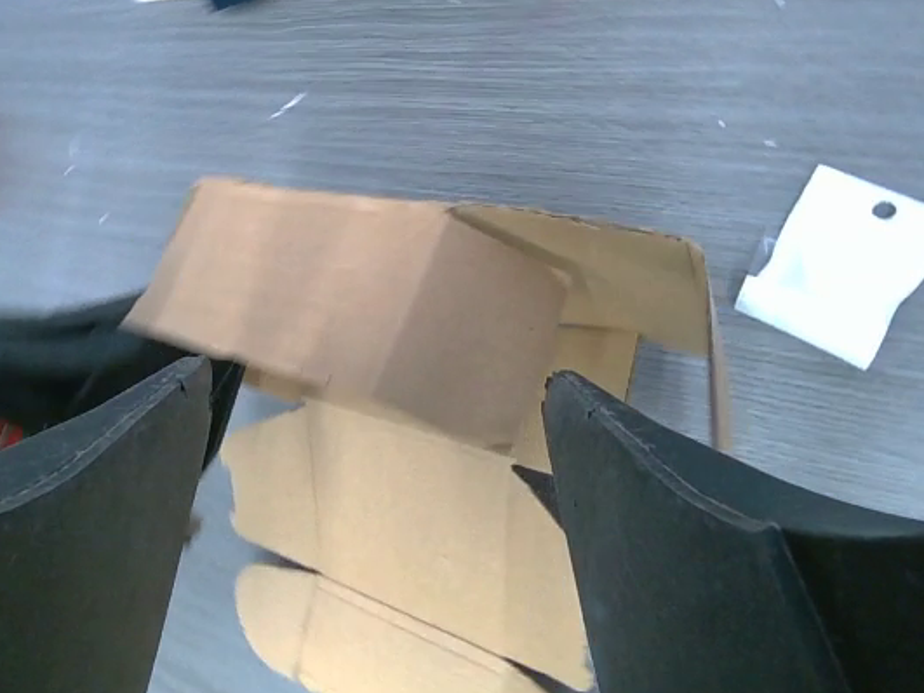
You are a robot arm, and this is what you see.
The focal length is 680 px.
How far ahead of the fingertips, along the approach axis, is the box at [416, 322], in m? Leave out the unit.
0.030

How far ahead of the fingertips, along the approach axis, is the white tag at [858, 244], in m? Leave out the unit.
0.106

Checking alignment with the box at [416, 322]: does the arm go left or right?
right

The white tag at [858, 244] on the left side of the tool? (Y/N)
N.

